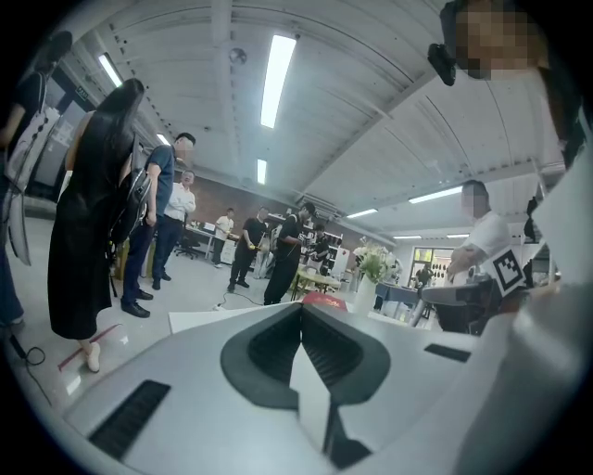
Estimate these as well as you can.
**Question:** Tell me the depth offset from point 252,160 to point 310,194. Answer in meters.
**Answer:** 1.15 m

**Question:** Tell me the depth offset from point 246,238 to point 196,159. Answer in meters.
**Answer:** 0.95 m

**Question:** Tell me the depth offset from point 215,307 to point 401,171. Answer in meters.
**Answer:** 0.65 m

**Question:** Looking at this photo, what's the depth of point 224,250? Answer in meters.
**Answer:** 3.81 m

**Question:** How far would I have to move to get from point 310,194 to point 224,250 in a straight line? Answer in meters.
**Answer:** 3.14 m

